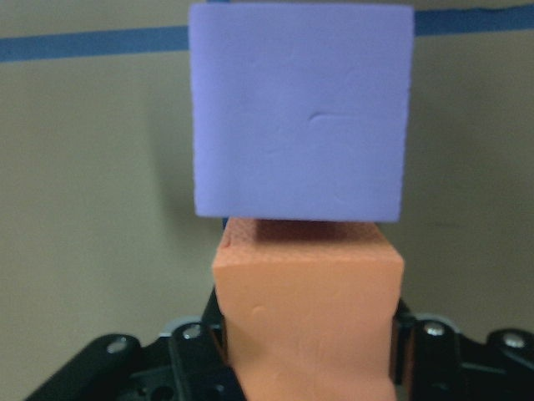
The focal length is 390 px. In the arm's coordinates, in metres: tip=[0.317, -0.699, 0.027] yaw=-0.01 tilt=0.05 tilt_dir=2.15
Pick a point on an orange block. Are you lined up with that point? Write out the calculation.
Orange block: pixel (309, 309)
Spot straight below the gripper: (301, 294)
Gap right in the image ≈ 0.002 m
Gap up in the image ≈ 0.011 m (measured in the arm's xy plane; from this camera angle, the point appears below the landing spot)
Image right, in the arm's axes = (cos(yaw), sin(yaw)) = (cos(-0.01), sin(-0.01)) = (1.000, -0.010)
Image up, in the arm's axes = (-sin(yaw), cos(yaw)) = (0.010, 1.000)
Move = gap right * image right + gap up * image up = 0.002 * (1.000, -0.010) + 0.011 * (0.010, 1.000) = (0.002, 0.011) m
New position = tip + move = (0.317, -0.699) + (0.002, 0.011) = (0.319, -0.688) m
Length of the move = sqrt(0.002^2 + 0.011^2) = 0.011 m
Lined up (within 0.02 m)? 0.011 < 0.02, so yes
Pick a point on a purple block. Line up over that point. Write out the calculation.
Purple block: pixel (300, 109)
Spot straight below the gripper: (301, 294)
Gap right in the image ≈ -0.001 m
Gap up in the image ≈ 0.071 m
Image right, in the arm's axes = (cos(yaw), sin(yaw)) = (cos(-0.01), sin(-0.01)) = (1.000, -0.010)
Image up, in the arm's axes = (-sin(yaw), cos(yaw)) = (0.010, 1.000)
Move = gap right * image right + gap up * image up = -0.001 * (1.000, -0.010) + 0.071 * (0.010, 1.000) = (0.000, 0.071) m
New position = tip + move = (0.317, -0.699) + (0.000, 0.071) = (0.317, -0.628) m
Length of the move = sqrt(0.000^2 + 0.071^2) = 0.071 m
Lined up before the move (within 0.02 m)? 0.071 >= 0.02, so no
